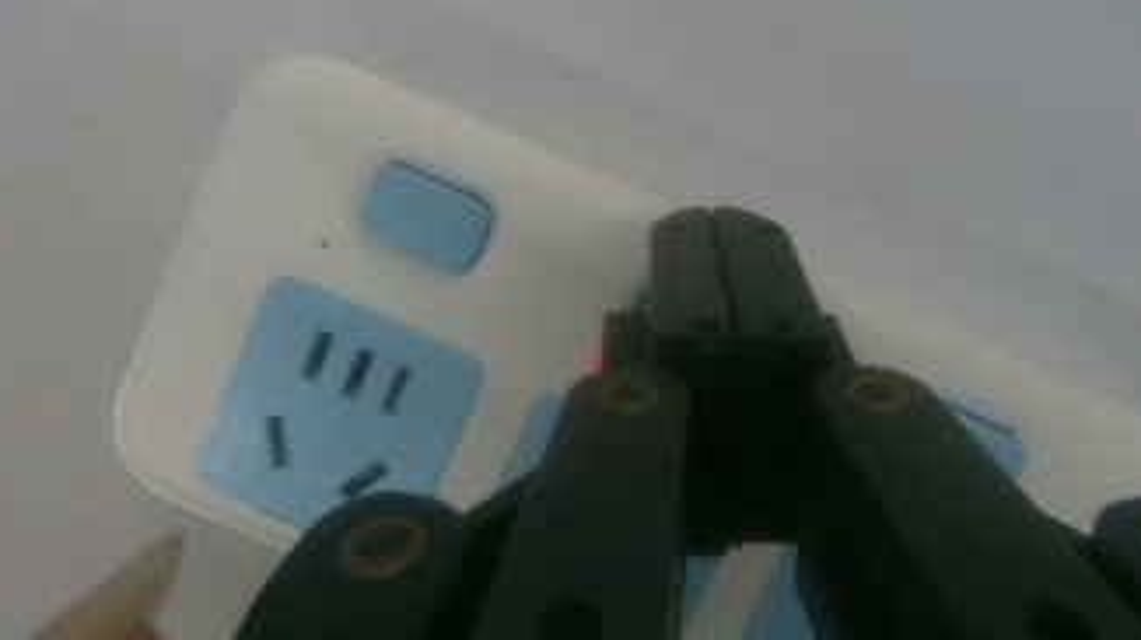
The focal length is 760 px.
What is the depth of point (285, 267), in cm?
11.0
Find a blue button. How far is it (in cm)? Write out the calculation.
Location: (425, 215)
Endpoints: (368, 189), (480, 245)
Size in the image = √((480 − 368)² + (245 − 189)²) = 125 px
True size ≈ 1.8 cm
Depth = focal length × true size / size in the image = 760 × 1.8 / 125 = 10.9 cm
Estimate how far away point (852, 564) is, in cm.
6.3
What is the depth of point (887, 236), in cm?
13.9
